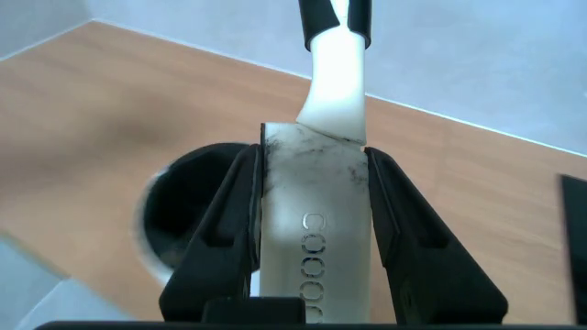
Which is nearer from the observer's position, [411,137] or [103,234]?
[103,234]

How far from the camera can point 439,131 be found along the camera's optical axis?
1.956 feet

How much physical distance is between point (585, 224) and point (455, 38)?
1.178ft

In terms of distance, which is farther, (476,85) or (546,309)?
(476,85)

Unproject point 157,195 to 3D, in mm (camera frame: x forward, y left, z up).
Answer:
(258, 118, -26)

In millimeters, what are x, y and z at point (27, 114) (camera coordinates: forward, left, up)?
(677, 611, 119)

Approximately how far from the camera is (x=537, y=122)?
1.684ft

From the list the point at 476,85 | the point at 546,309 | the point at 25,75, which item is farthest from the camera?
the point at 25,75

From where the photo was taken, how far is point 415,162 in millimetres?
564

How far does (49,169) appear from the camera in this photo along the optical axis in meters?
0.551

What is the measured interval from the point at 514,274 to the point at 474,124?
0.924 ft

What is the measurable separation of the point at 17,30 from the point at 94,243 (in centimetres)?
72.2

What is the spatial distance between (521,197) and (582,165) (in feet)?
0.444

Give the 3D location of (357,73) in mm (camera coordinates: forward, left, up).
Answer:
(154, -33, 48)

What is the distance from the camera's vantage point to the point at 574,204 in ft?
1.609

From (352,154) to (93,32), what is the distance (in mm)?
1059

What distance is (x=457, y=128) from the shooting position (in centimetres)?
59.0

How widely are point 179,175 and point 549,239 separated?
1.758 feet

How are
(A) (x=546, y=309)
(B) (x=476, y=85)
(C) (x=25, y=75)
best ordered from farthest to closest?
(C) (x=25, y=75) → (B) (x=476, y=85) → (A) (x=546, y=309)

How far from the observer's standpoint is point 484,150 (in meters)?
0.577

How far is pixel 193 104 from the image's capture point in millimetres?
693

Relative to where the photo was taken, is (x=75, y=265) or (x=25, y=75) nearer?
(x=75, y=265)

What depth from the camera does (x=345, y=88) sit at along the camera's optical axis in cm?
15.2
